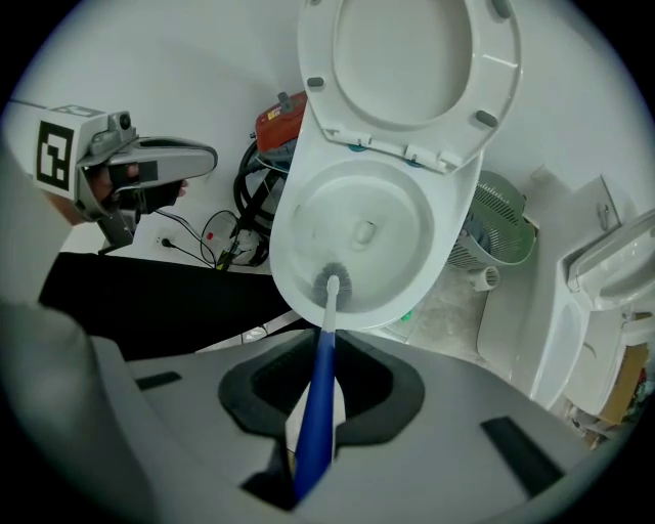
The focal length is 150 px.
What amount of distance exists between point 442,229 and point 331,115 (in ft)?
1.14

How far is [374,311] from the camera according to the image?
0.890ft

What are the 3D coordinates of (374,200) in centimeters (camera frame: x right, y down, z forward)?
(13.8, -16.8, 42.5)

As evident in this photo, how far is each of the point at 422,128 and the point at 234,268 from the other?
0.98 meters

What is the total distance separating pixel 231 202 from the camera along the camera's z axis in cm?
69.4

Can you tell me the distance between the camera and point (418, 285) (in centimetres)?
25.9

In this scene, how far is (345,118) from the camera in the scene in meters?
0.27

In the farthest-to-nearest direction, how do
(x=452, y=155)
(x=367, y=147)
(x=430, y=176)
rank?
(x=367, y=147) → (x=430, y=176) → (x=452, y=155)

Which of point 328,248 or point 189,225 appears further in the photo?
point 189,225

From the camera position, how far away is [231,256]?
69.8cm

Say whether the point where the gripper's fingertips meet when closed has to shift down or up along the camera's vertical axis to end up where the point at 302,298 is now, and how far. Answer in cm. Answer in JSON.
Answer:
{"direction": "down", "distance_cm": 3.1}

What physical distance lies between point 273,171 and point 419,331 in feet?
3.66

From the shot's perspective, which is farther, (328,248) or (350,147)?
(328,248)

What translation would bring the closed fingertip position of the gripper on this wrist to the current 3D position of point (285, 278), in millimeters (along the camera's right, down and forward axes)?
(-82, -7, 218)

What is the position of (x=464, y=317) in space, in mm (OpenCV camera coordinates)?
(632, 278, 545)

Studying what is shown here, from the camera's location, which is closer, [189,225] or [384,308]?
[384,308]

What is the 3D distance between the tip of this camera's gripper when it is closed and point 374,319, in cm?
19.8

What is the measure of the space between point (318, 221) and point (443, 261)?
32.7 cm

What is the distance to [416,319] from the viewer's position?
592 millimetres

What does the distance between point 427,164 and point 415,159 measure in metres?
0.03

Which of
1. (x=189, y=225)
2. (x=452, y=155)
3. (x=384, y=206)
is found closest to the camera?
(x=452, y=155)

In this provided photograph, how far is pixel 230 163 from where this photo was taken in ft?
1.97

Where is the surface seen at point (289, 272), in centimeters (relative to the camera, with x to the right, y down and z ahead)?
(-8.2, 3.4, 33.3)

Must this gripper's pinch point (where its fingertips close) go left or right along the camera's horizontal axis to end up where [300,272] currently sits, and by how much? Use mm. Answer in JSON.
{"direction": "left", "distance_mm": 55}

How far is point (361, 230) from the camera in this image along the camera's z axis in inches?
21.68

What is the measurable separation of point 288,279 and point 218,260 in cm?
60.1

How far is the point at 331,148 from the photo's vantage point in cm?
35.1
